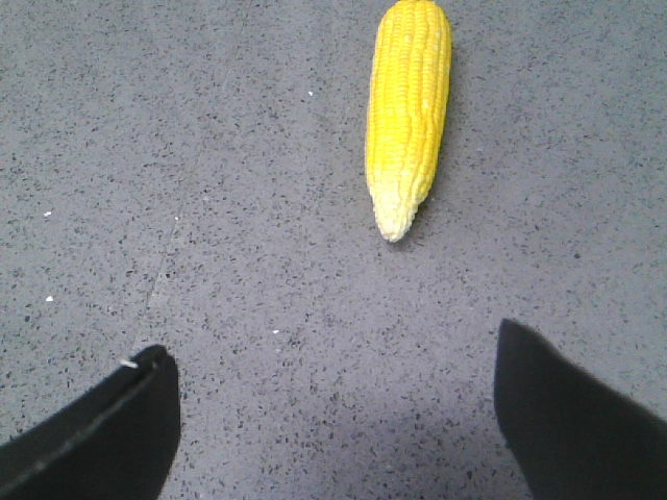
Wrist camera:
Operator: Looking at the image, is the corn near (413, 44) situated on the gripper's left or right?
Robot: right
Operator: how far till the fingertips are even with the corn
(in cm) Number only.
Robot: 25.1
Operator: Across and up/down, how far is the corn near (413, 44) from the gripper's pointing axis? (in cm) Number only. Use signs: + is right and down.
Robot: [4.8, -7.1]
